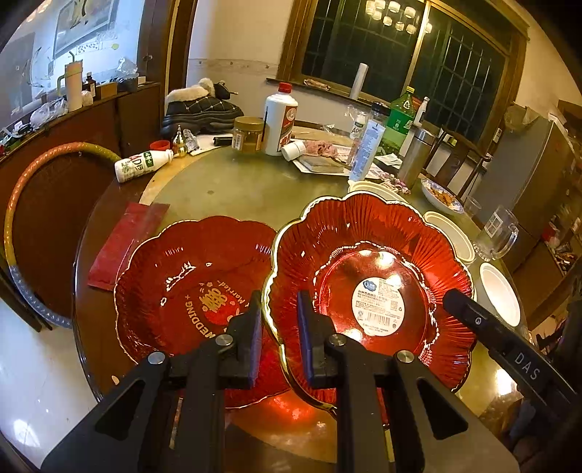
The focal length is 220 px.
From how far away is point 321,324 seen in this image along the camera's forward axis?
0.089m

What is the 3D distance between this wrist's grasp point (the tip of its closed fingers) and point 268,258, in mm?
132

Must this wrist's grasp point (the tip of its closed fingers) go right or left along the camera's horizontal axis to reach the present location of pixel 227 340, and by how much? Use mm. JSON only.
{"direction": "left", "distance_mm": 20}

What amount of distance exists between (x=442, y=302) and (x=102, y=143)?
1.395m

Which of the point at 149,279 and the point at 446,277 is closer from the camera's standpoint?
the point at 446,277

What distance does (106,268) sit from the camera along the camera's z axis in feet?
0.804

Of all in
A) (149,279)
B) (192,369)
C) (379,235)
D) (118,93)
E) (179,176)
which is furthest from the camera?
(118,93)

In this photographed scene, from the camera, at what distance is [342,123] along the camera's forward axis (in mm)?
1515

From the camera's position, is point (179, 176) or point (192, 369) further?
point (179, 176)

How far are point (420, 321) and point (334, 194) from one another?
1.245 ft

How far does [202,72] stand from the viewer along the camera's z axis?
1401mm

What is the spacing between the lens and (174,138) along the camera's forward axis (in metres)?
0.490

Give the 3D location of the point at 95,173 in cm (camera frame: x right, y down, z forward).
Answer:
(-92.4, -32.4, 80.6)

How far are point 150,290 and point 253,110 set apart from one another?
5.717 ft

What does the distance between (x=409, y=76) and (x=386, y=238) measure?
1.799 meters

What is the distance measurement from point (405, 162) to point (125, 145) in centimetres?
140.9

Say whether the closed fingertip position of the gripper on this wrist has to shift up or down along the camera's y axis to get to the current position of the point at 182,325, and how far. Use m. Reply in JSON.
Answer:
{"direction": "down", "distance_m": 0.053}

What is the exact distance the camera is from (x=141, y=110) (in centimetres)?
103.1

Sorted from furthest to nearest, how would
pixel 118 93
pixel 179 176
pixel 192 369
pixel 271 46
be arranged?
pixel 271 46 > pixel 118 93 > pixel 179 176 > pixel 192 369

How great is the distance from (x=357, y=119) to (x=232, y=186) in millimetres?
712

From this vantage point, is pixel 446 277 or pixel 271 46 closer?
pixel 446 277

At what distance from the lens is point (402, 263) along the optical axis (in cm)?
16.6

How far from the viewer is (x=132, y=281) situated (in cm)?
18.3

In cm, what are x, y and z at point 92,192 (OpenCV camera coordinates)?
(-94.9, -23.4, 82.4)

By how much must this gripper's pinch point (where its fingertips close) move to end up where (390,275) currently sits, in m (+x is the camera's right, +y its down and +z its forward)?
(0.086, -0.006, 0.028)

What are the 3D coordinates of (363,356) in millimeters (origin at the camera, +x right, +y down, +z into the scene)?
(29, 41, 67)

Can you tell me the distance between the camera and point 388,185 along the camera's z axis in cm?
51.6
